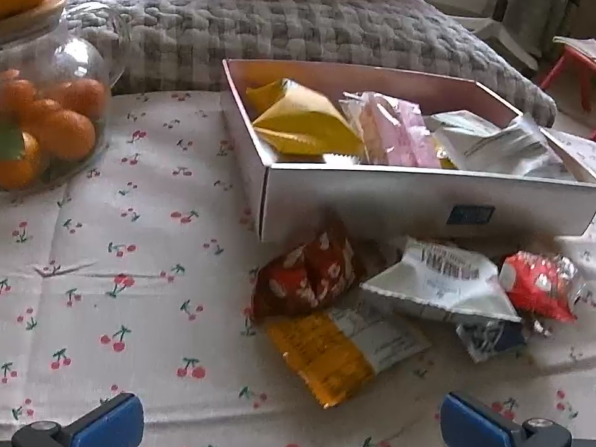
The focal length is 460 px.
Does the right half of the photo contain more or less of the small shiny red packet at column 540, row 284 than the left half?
more
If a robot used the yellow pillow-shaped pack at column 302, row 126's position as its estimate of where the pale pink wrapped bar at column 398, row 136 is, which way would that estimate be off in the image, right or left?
left
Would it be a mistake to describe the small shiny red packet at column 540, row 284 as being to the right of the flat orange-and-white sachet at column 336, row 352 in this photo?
no
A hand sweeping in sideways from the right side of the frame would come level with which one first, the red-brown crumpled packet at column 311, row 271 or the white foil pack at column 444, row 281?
the white foil pack
